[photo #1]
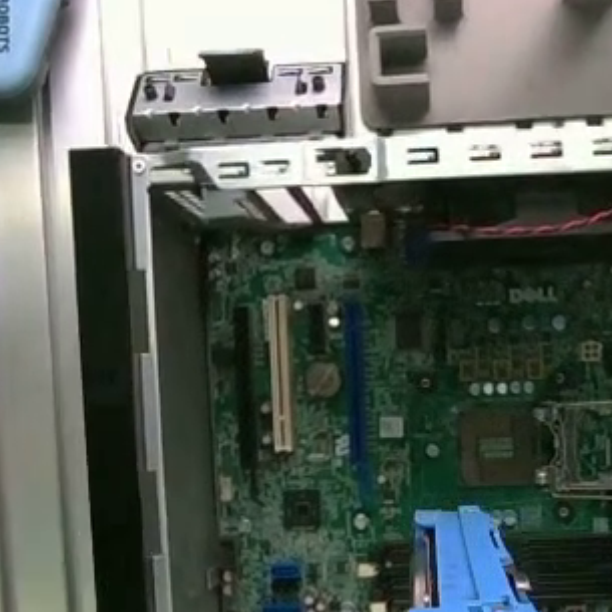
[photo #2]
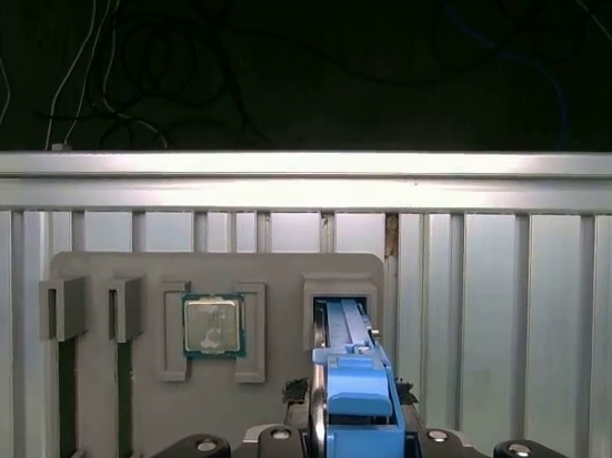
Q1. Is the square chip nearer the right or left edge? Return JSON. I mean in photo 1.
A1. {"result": "right"}

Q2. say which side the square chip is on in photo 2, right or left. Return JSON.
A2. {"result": "left"}

